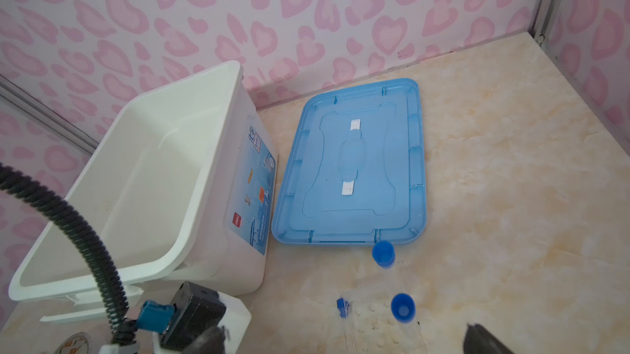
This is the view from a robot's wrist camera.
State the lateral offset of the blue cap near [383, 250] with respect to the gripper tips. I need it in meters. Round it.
right by 0.03 m
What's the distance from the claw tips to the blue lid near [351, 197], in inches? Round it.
12 in
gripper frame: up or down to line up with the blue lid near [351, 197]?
down
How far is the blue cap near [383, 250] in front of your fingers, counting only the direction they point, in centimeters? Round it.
8 cm
